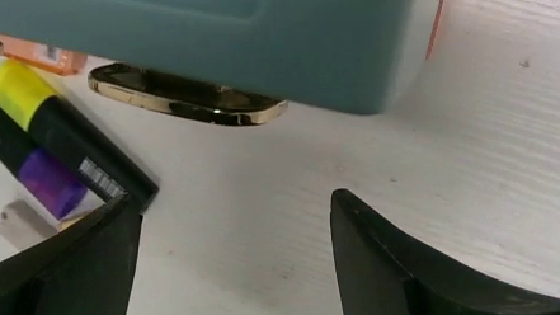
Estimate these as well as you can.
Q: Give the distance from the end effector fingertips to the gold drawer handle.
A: 0.061 m
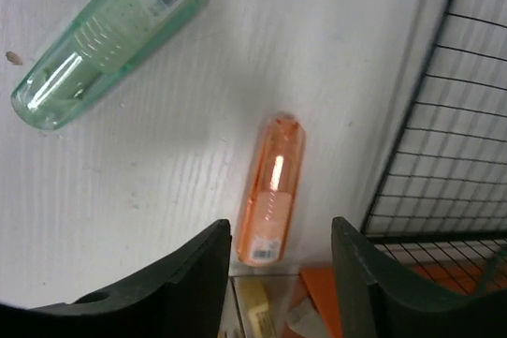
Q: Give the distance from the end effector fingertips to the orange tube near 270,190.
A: 0.042 m
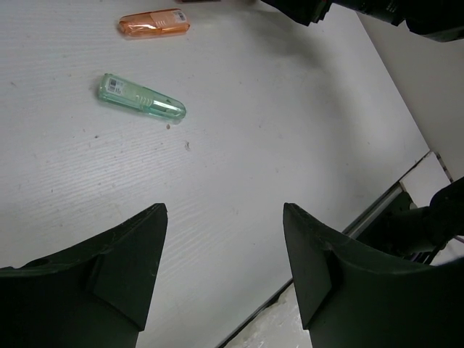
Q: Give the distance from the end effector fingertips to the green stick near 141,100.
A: 0.174 m
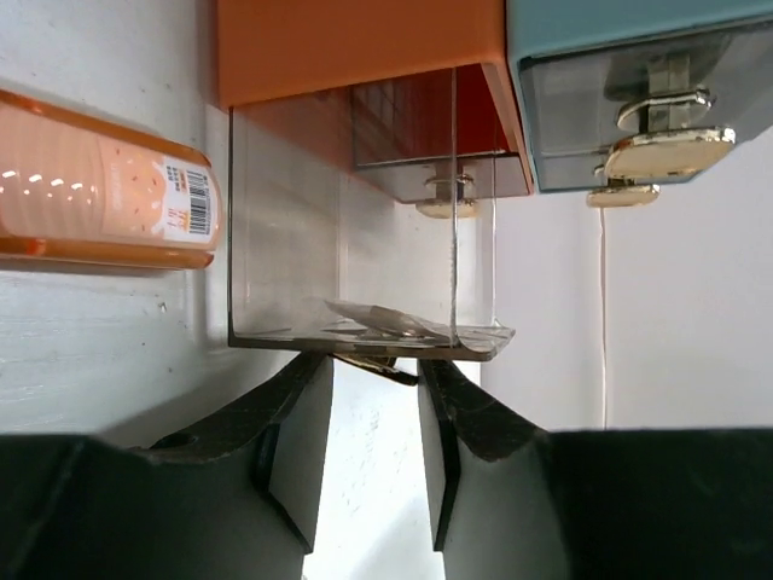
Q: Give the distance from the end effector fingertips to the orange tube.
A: 0.090 m
